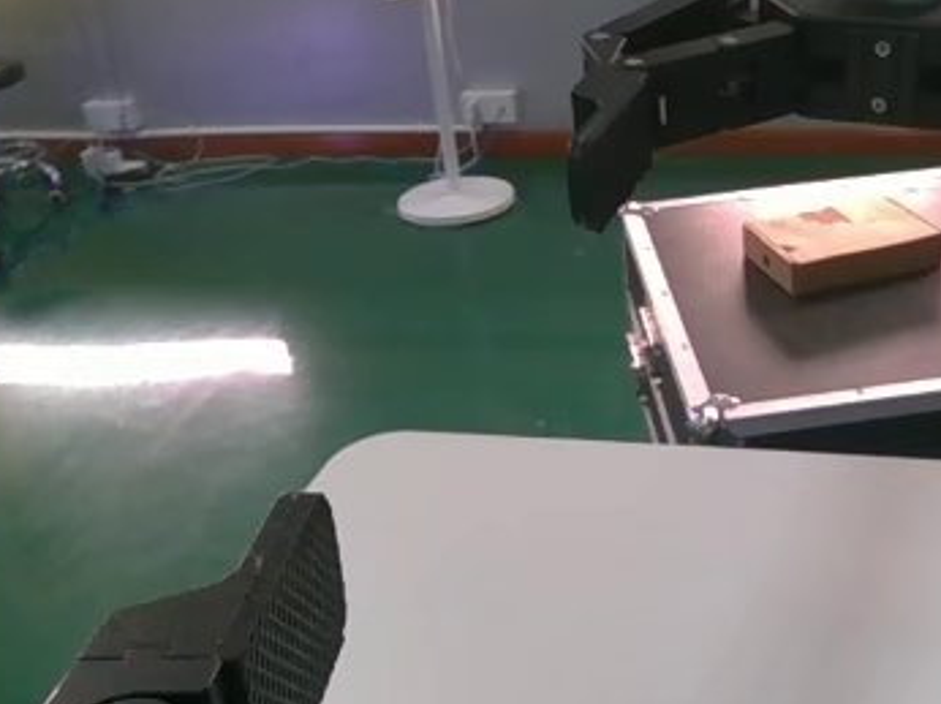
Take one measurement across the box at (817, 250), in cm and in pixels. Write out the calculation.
True span ≈ 27.5 cm
Endpoints: (750, 261), (938, 231)
Span in pixels = √((938 − 750)² + (261 − 231)²) = 190 px
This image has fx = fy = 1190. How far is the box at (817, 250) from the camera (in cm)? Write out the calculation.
Distance from the camera = focal length × true span / span in pixels = 1190 × 27.5 / 190 = 172.2 cm
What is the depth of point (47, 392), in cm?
271.4
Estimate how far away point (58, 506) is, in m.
2.33
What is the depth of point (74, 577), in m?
2.12
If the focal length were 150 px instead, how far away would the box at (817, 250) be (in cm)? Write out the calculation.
Distance from the camera = focal length × true span / span in pixels = 150 × 27.5 / 190 = 21.7 cm
